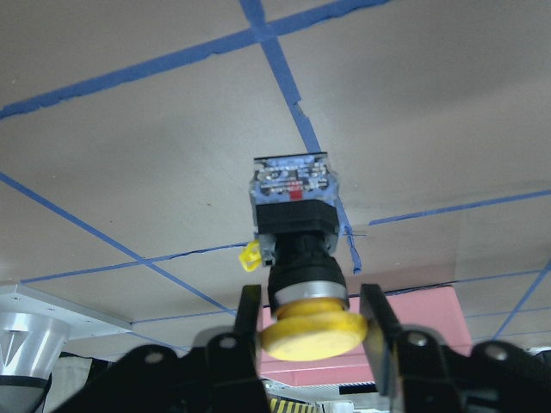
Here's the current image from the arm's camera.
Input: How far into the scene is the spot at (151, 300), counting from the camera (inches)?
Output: 23.5
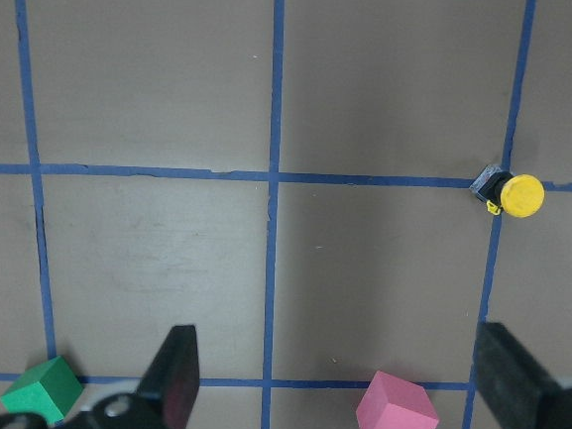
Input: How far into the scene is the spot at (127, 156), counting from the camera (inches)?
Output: 18.4
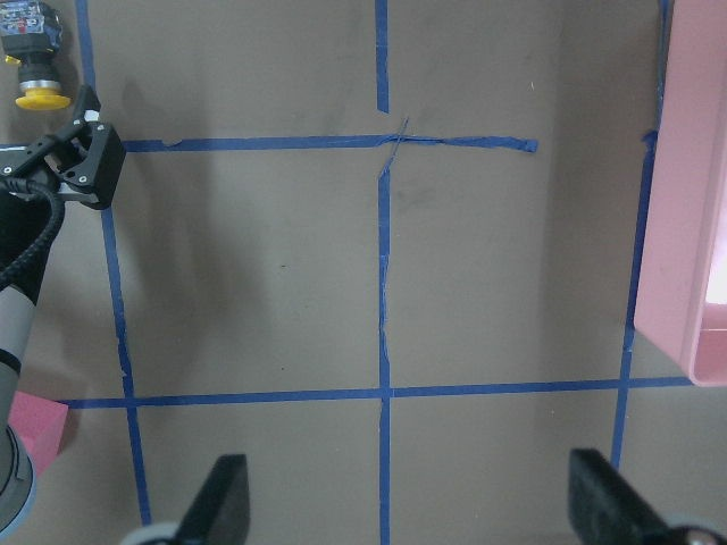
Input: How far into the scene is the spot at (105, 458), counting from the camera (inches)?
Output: 20.3
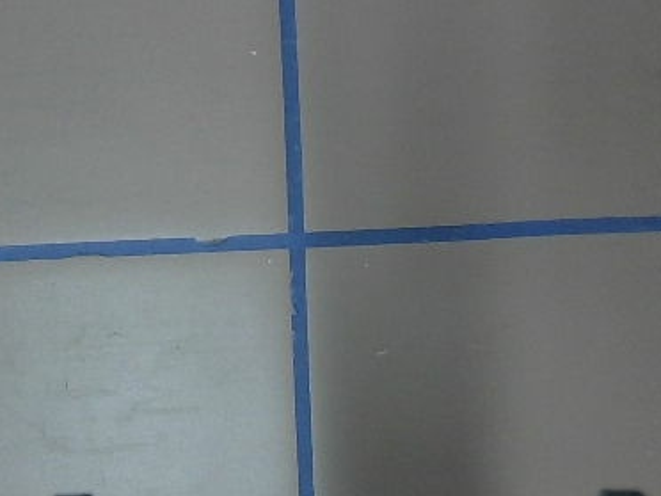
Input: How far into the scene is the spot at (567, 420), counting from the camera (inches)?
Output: 20.9
